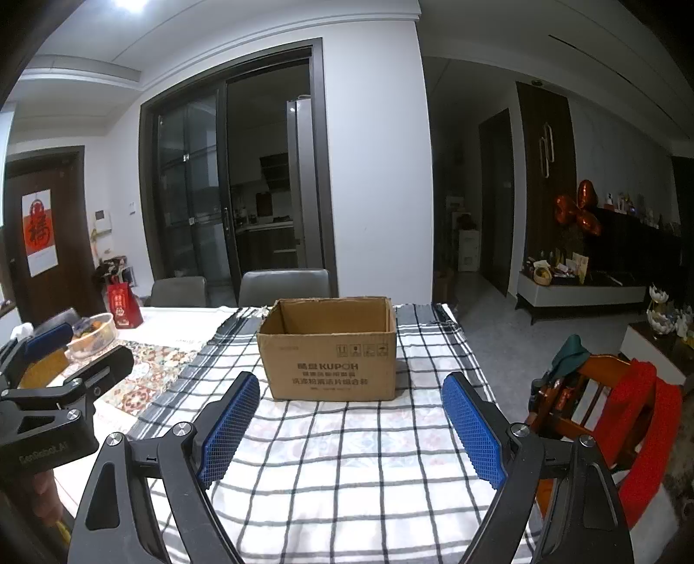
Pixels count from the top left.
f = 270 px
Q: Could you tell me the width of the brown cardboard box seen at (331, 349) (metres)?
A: around 0.228 metres
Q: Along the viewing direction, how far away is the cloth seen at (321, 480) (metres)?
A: around 0.316 metres
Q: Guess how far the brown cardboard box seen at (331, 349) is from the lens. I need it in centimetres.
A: around 42.3 centimetres
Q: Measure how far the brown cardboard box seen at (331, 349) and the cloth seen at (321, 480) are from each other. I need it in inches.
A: around 8.2 inches
